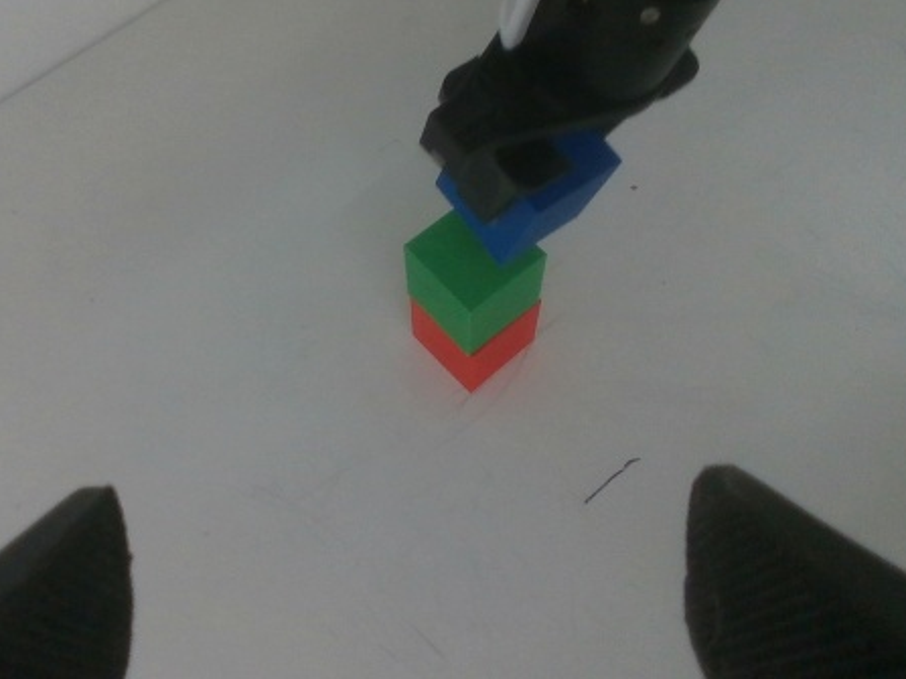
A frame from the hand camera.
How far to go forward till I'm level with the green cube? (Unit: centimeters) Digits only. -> 29.6
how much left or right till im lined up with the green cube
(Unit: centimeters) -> right by 3.7
